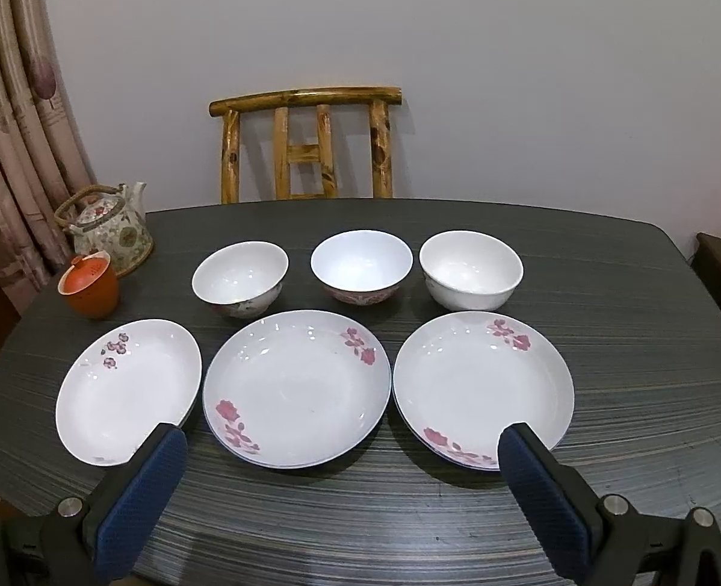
Prompt: Quick one: depth of the bamboo chair seen at (x=308, y=144) in centimetres? Tell me briefly.
Response: About 76.4 cm from the camera.

Prompt: Now find how far the floral teapot seen at (x=109, y=229) is from point (x=393, y=87). [centimetres] Tell me briefly.
Response: It's about 58.2 cm.

Prompt: Say how far point (x=466, y=379) is from point (x=330, y=538). [centimetres] Tell me briefly.
Response: approx 19.3 cm

Prompt: Any orange lidded cup in view? Write 1 for yes and 0 for no.
Response: 1

